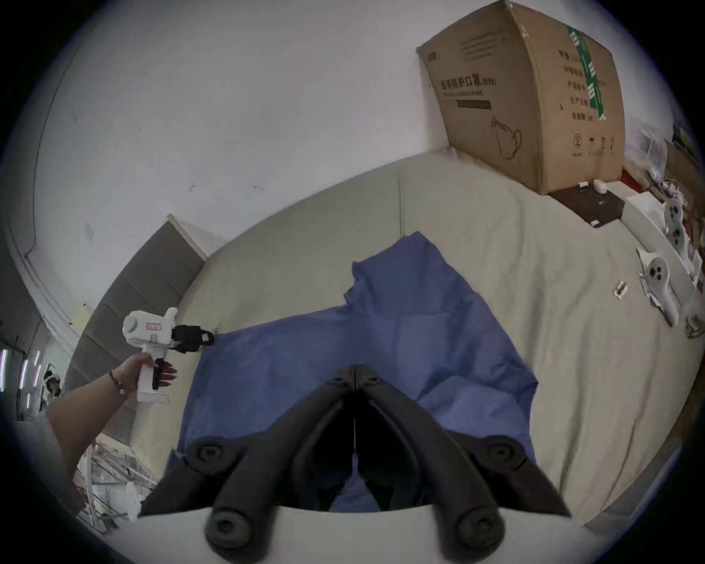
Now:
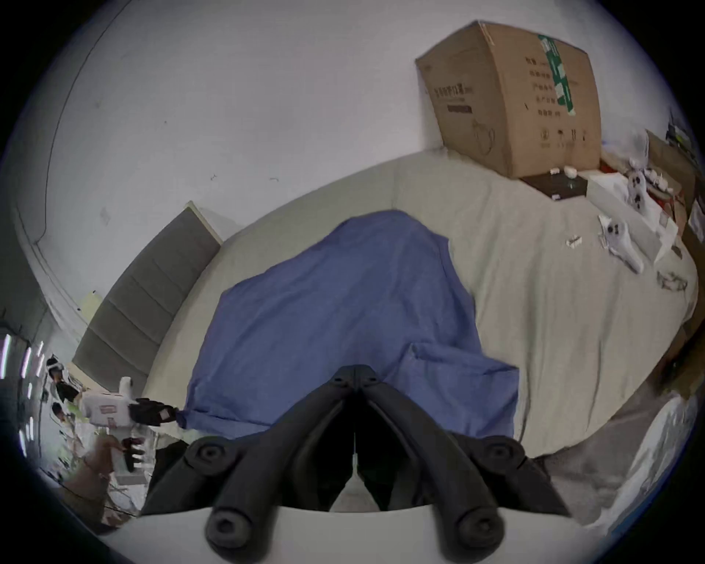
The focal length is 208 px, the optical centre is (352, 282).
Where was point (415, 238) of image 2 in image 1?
[438, 281]
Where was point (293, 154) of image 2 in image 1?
[280, 158]
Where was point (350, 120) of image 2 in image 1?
[344, 118]
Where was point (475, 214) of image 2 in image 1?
[512, 246]
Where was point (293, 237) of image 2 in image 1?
[279, 262]
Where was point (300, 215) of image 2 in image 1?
[288, 232]
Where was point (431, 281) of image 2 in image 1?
[466, 359]
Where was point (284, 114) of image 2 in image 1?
[267, 113]
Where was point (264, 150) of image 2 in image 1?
[246, 155]
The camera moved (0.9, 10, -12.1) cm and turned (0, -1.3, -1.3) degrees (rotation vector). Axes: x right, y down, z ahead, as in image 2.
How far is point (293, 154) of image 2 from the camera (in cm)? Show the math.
In image 1: (280, 158)
Lens distortion: too large to triangulate
Estimated depth ≈ 92.9 cm
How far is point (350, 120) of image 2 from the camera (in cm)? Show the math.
In image 1: (344, 118)
Lens distortion: too large to triangulate
Estimated depth ≈ 82.6 cm
